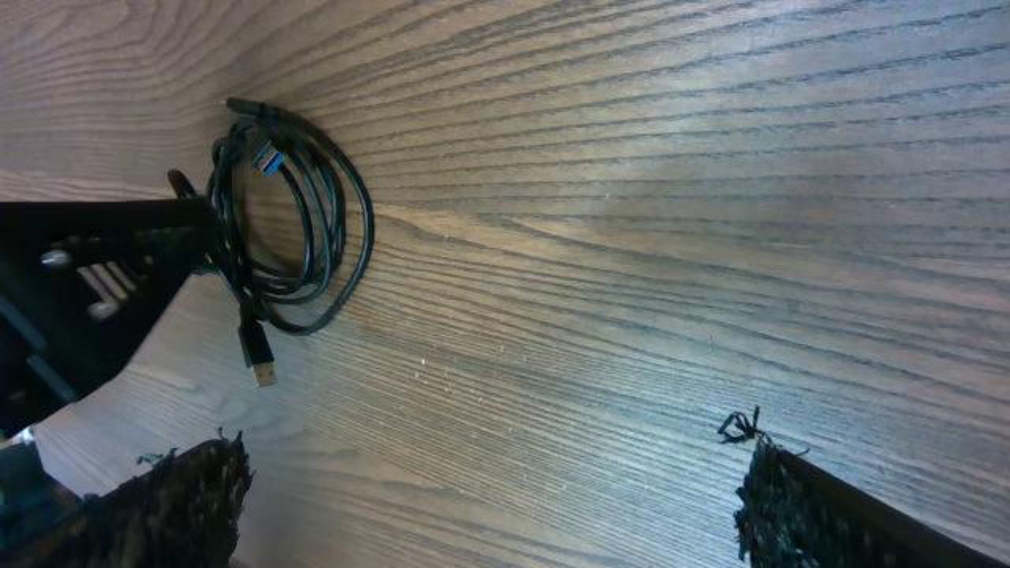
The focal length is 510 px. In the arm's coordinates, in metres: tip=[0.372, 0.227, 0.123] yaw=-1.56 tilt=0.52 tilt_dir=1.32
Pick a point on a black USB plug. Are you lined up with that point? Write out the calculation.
Black USB plug: at (254, 341)
Going straight down, the gripper lands at: (659, 285)
Error right in the picture ≈ -0.218 m
Error up in the picture ≈ -0.061 m
Picture right, in the arm's axes = (cos(yaw), sin(yaw)) = (cos(-1.56), sin(-1.56)) = (0.011, -1.000)
Picture up, in the arm's axes = (-sin(yaw), cos(yaw)) = (1.000, 0.011)
Move = error right · picture right + error up · picture up = -0.218 · (0.011, -1.000) + (-0.061) · (1.000, 0.011) = (-0.063, 0.217) m
Goal = tip + move = (0.372, 0.227) + (-0.063, 0.217) = (0.309, 0.444) m
Distance to move = √((-0.063)² + 0.217²) = 0.226 m
Lined up (within 0.02 m)? 0.226 ≥ 0.02, so no
